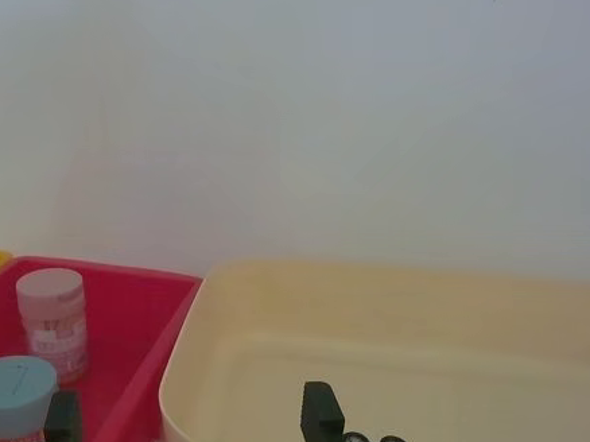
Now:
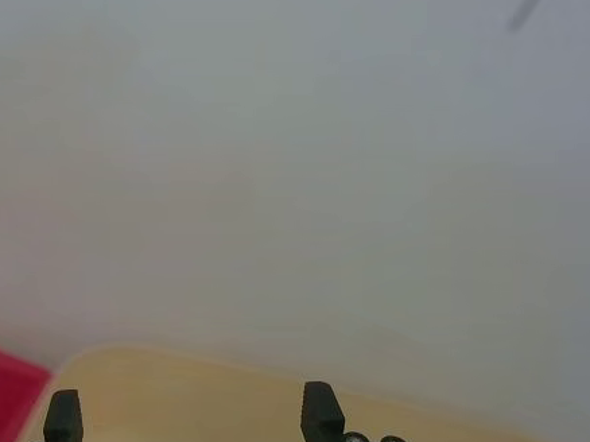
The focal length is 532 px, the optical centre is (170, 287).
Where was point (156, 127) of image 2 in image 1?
[251, 92]
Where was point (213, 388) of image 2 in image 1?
[324, 282]
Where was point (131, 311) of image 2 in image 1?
[251, 242]
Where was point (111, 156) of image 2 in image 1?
[221, 122]
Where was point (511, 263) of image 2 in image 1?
[555, 138]
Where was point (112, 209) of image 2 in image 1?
[226, 162]
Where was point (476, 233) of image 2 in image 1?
[519, 120]
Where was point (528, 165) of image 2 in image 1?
[549, 54]
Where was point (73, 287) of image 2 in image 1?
[204, 231]
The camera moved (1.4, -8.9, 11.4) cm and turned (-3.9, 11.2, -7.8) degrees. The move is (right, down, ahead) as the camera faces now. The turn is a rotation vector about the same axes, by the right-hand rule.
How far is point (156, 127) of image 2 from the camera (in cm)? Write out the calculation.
Same point in image 1: (251, 92)
Lens distortion: small
Without the rotation = (251, 92) rotated by (3.9, -11.2, 7.8) degrees = (176, 59)
Parallax in y = 59 - 127 = -68 px
Pixels from centre = 59 - 287 = -228 px
Depth = (focal length · move down - pixels from centre · move ahead) / parallax = (532 · (-8.9) - (-228) · 11.4) / (-68) = (-4734.8 - (-2599.2)) / (-68) = -2135.6 / (-68) = 31.4 cm
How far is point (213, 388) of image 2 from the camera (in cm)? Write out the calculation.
Same point in image 1: (324, 282)
Lens distortion: small
Without the rotation = (324, 282) rotated by (3.9, -11.2, 7.8) degrees = (218, 260)
Parallax in y = 260 - 388 = -128 px
Pixels from centre = 260 - 287 = -27 px
Depth = (focal length · move down - pixels from centre · move ahead) / parallax = (532 · (-8.9) - (-27) · 11.4) / (-128) = (-4734.8 - (-307.8)) / (-128) = -4427 / (-128) = 34.6 cm
